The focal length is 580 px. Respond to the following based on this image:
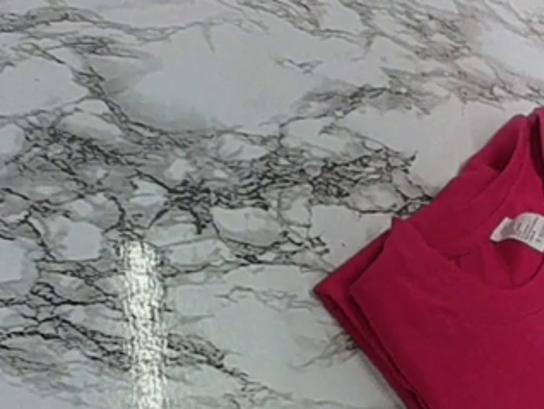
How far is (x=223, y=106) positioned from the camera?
1.129 feet

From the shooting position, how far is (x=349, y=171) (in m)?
0.357

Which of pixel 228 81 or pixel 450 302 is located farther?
pixel 228 81

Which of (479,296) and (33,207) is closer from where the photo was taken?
(33,207)

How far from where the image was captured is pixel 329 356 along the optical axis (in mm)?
298

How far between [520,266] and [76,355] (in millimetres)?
270

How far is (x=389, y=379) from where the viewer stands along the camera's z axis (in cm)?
29.9

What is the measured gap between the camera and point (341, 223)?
1.109ft

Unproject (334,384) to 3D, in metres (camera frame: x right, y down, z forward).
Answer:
(0.033, 0.094, 0.292)

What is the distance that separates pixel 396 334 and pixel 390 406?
4.4cm

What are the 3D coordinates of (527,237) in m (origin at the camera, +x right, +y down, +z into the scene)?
(0.163, 0.018, 0.345)

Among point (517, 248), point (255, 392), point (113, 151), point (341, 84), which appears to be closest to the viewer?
point (255, 392)

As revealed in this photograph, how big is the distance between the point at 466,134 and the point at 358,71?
94mm

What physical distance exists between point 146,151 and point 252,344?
0.119 meters

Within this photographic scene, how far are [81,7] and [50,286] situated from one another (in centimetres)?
18.2

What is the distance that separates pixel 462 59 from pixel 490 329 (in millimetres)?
243

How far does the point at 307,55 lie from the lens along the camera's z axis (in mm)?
389

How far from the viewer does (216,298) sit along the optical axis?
290 millimetres

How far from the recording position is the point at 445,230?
0.329 meters

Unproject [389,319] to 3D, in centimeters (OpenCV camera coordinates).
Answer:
(6.1, 5.9, 29.0)

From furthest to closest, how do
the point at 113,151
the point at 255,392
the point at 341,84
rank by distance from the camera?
the point at 341,84
the point at 113,151
the point at 255,392

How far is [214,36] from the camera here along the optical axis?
36.6cm
